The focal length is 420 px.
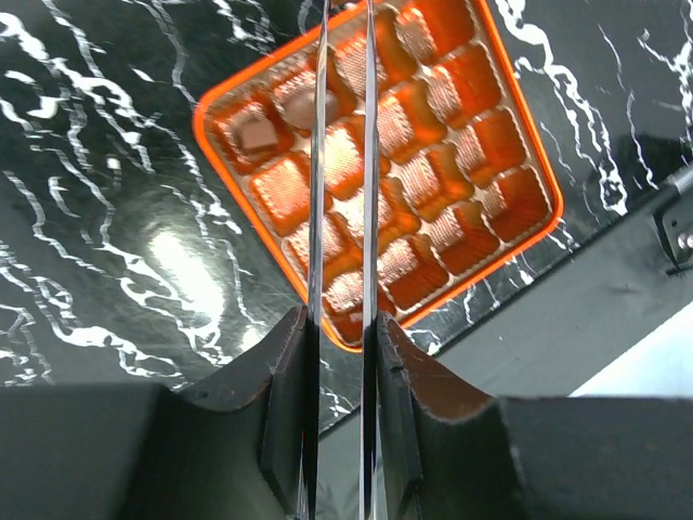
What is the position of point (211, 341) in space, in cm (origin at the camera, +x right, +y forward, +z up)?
(-10.2, 31.5, -5.8)

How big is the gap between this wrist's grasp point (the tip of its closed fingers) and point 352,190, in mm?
157

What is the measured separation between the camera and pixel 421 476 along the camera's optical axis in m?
0.063

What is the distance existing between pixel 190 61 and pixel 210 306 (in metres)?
0.166

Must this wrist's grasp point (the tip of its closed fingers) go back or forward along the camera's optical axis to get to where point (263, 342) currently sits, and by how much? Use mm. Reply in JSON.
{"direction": "back", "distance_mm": 43}

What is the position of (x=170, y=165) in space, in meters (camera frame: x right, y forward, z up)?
(-0.118, 0.280, 0.066)

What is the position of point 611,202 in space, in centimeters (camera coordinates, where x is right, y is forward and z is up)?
(22.8, 36.3, 5.4)

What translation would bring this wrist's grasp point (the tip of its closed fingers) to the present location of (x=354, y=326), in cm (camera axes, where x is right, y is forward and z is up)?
(0.6, 14.9, -2.5)

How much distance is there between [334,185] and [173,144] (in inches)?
4.31

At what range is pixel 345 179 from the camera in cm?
28.7

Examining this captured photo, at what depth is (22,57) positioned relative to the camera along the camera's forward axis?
0.818ft

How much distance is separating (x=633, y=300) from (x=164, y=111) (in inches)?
16.68

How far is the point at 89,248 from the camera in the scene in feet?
0.923

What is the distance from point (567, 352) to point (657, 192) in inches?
6.43

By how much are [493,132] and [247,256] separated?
0.639 ft

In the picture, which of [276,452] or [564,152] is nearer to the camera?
[276,452]

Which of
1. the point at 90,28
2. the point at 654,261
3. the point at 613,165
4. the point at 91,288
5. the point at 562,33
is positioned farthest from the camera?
the point at 654,261

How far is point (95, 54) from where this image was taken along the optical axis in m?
0.257

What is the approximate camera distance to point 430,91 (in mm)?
293

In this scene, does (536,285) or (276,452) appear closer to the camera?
(276,452)

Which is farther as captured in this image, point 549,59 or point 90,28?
point 549,59

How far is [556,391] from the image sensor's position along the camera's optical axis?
393 mm

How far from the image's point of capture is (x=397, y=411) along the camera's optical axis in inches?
3.28

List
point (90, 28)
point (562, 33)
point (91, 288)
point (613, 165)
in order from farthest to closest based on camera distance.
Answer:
1. point (613, 165)
2. point (562, 33)
3. point (91, 288)
4. point (90, 28)

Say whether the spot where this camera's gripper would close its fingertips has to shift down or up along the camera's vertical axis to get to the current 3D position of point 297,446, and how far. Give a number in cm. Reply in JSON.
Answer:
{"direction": "down", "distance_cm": 2.9}

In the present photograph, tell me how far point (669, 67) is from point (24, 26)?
0.467 meters

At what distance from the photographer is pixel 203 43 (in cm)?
26.8
